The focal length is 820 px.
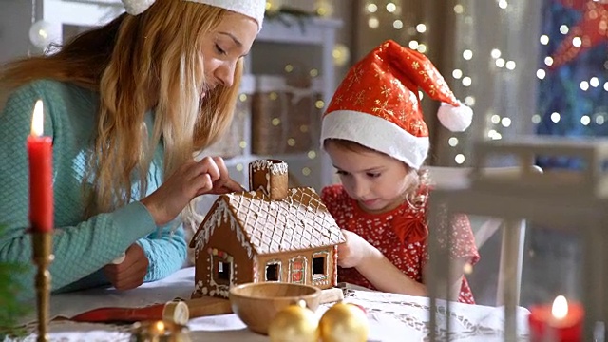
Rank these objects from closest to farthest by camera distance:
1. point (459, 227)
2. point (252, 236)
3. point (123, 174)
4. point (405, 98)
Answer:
point (459, 227) → point (252, 236) → point (123, 174) → point (405, 98)

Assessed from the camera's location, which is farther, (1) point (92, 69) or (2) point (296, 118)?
(2) point (296, 118)

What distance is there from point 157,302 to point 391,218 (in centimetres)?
78

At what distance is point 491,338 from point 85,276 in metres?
0.86

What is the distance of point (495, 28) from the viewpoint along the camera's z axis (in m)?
3.07

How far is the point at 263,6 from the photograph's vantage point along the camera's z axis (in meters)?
1.71

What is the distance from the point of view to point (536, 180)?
753mm

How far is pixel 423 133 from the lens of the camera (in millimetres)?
1945

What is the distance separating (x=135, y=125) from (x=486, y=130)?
6.03 ft

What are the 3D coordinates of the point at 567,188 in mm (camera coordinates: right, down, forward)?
(237, 16, 740)

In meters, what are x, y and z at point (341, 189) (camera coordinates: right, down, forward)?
(0.10, 0.05, 2.15)

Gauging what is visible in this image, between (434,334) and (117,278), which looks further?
(117,278)

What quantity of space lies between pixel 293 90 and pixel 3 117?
1.83 m

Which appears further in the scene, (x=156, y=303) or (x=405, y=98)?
(x=405, y=98)

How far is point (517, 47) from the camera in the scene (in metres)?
3.04

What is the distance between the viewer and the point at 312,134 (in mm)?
3426

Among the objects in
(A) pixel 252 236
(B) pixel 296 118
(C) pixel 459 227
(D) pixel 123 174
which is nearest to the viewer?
(C) pixel 459 227

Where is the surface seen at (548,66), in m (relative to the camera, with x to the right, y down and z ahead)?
(0.90, -0.38, 3.04)

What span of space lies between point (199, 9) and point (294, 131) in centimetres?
170

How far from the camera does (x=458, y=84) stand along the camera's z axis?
123 inches

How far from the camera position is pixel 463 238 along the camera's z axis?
0.88 meters

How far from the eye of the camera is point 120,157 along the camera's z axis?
153cm

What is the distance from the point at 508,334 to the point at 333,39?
2.73 meters
